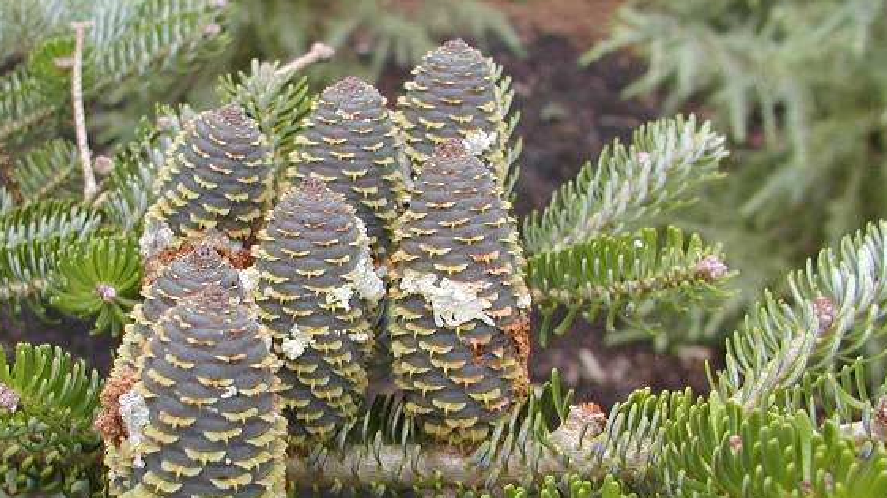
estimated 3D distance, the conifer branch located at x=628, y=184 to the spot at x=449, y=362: 3.6 inches
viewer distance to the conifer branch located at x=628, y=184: 16.4 inches
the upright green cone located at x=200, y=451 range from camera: 12.8 inches
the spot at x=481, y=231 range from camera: 13.9 inches
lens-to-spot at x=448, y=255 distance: 13.9 inches
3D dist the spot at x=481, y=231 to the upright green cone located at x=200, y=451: 2.9 inches
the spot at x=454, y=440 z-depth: 14.3 inches
